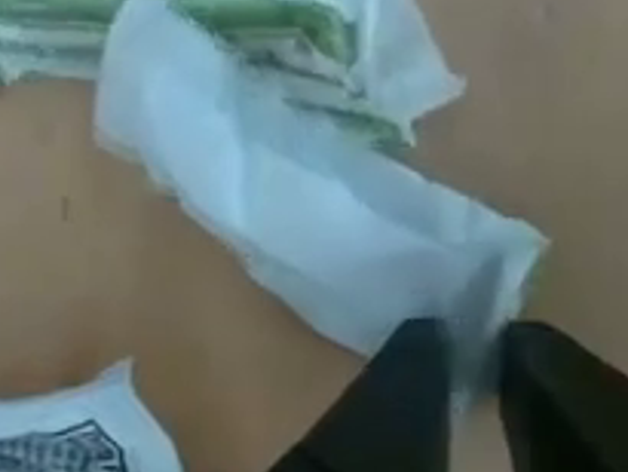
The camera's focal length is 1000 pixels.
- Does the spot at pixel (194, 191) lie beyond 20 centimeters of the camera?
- No.
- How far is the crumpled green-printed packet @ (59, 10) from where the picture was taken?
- Approximately 10.8 centimeters.
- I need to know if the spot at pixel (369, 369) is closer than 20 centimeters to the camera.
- Yes.
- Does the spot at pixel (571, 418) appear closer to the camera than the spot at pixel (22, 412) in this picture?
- Yes.
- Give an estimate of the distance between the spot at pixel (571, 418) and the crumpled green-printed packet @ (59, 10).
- Approximately 6.7 centimeters.
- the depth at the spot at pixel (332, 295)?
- Approximately 10.4 centimeters.
